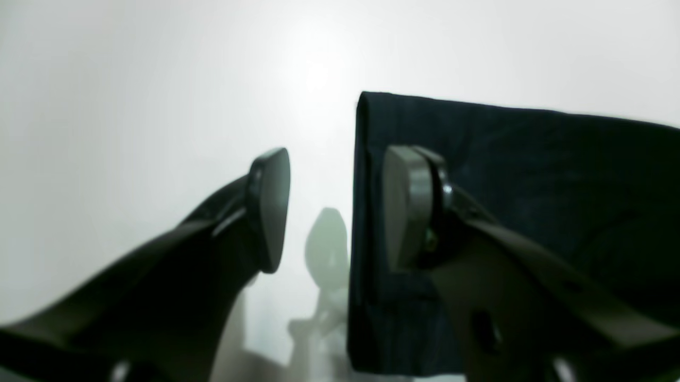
Tell me how far into the scene the spot at pixel x=332, y=147 sits, measured from the camera. Use cm. Digits only.
19.0
What distance is the spot at pixel x=18, y=269 from the camera at? Use cm. Digits only.
14.8
Which is nearer to us in this shot, the spot at pixel x=445, y=20 or the spot at pixel x=300, y=296?
spot at pixel x=300, y=296
If you stretched a string from the spot at pixel x=300, y=296 straight to the spot at pixel x=75, y=241, how long would it be? Use cm. Digits only.
12.6
From this vantage point, how far off is the spot at pixel x=96, y=106? Use cm. Digits only.
17.5
